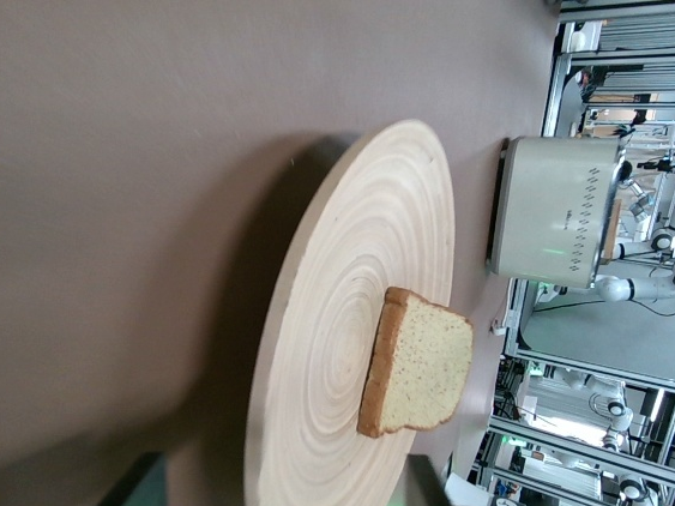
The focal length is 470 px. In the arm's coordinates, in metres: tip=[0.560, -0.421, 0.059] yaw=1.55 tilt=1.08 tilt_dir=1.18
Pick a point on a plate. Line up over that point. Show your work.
Plate: pixel (337, 311)
Going straight down, the gripper lands at: (158, 413)
Offset right in the image ≈ 0.125 m
Offset up in the image ≈ -0.002 m
Image right, in the arm's axes = (cos(yaw), sin(yaw)) = (cos(1.55), sin(1.55)) = (0.021, 1.000)
Image up, in the arm's axes = (-sin(yaw), cos(yaw)) = (-1.000, 0.021)
Move = offset right × image right + offset up × image up = 0.125 × (0.021, 1.000) + (-0.002) × (-1.000, 0.021) = (0.005, 0.125) m
New position = tip + move = (0.560, -0.421) + (0.005, 0.125) = (0.565, -0.296) m
Length of the move = √(0.005² + 0.125²) = 0.125 m
Lined up before moving (within 0.02 m)? 0.125 ≥ 0.02, so no
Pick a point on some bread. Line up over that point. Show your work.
Bread: pixel (421, 378)
Going straight down, the gripper lands at: (158, 413)
Offset right in the image ≈ 0.216 m
Offset up in the image ≈ -0.095 m, ignoring height (the point only appears above the landing spot because of the viewpoint)
Image right, in the arm's axes = (cos(yaw), sin(yaw)) = (cos(1.55), sin(1.55)) = (0.021, 1.000)
Image up, in the arm's axes = (-sin(yaw), cos(yaw)) = (-1.000, 0.021)
Move = offset right × image right + offset up × image up = 0.216 × (0.021, 1.000) + (-0.095) × (-1.000, 0.021) = (0.100, 0.214) m
New position = tip + move = (0.560, -0.421) + (0.100, 0.214) = (0.660, -0.207) m
Length of the move = √(0.100² + 0.214²) = 0.236 m
Lined up before moving (within 0.02 m)? 0.236 ≥ 0.02, so no
